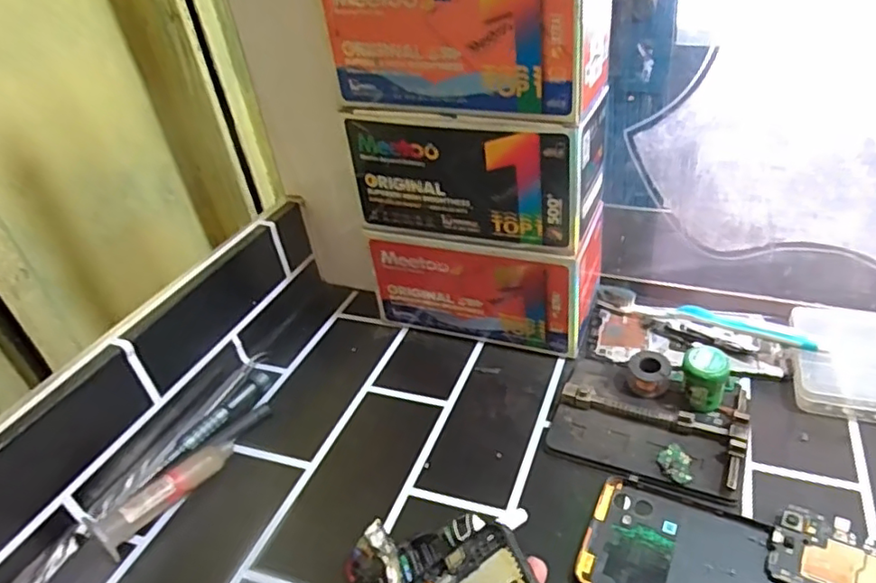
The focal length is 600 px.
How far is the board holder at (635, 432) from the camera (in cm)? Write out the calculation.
Opposite edges: (554, 411), (749, 442)
Real size ≈ 13.9 cm
Size in the image = sqrt((749 - 554)^2 + (442 - 411)^2) = 197 px
Distance = focal length * real size / size in the image = 600 * 13.9 / 197 = 42.3 cm
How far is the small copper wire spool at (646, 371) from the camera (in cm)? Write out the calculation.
Opposite edges: (649, 350), (649, 398)
Real size ≈ 3.5 cm
Size in the image = 398 - 350 = 48 px
Distance = focal length * real size / size in the image = 600 * 3.5 / 48 = 43.8 cm
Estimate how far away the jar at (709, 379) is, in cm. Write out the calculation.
Opposite edges: (706, 344), (706, 413)
Real size ≈ 4.9 cm
Size in the image = 413 - 344 = 69 px
Distance = focal length * real size / size in the image = 600 * 4.9 / 69 = 42.6 cm
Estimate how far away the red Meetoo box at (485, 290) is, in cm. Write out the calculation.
Opposite edges: (378, 302), (599, 280)
Real size ≈ 19.0 cm
Size in the image = sqrt((599 - 378)^2 + (302 - 280)^2) = 222 px
Distance = focal length * real size / size in the image = 600 * 19.0 / 222 = 51.4 cm
